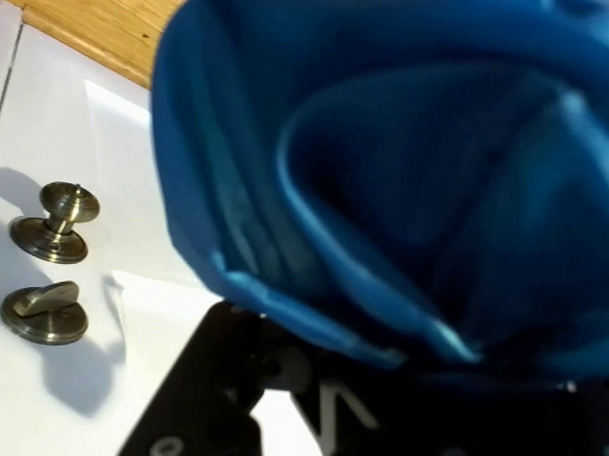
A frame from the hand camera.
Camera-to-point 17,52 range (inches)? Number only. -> 35.5
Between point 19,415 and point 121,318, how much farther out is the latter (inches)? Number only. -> 5.6
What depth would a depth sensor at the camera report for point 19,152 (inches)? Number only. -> 23.9
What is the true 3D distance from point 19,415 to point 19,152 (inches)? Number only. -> 15.6
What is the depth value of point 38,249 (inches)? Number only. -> 18.1
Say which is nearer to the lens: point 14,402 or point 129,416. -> point 14,402
